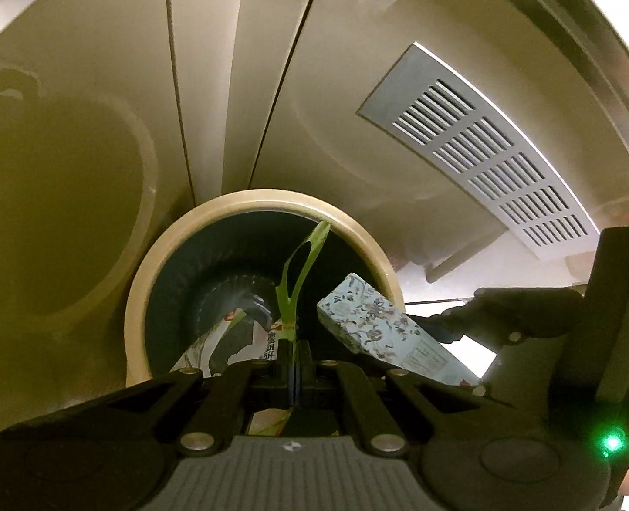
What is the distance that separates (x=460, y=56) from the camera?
13.4 centimetres

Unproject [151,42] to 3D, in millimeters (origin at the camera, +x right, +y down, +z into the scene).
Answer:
(-71, -97, 108)

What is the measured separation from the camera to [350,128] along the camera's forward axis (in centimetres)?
23.0

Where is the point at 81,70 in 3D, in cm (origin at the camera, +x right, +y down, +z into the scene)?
(-8.2, -6.8, 7.9)

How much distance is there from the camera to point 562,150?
5.76 inches

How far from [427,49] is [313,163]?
6.48 inches

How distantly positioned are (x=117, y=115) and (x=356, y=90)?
146 mm

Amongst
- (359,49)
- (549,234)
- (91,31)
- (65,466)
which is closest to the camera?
(65,466)

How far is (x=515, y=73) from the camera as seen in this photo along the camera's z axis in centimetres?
12.5

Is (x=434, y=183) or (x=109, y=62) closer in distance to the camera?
(x=109, y=62)

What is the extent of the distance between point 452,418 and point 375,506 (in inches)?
1.24

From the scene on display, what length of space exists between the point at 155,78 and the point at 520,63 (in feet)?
0.607

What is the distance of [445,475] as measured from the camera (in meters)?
0.043

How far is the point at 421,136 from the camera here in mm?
205

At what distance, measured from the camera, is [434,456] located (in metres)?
0.049

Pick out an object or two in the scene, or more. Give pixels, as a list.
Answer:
- green-and-white snack bag (302, 265)

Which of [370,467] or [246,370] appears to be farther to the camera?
[246,370]

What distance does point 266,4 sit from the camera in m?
0.148
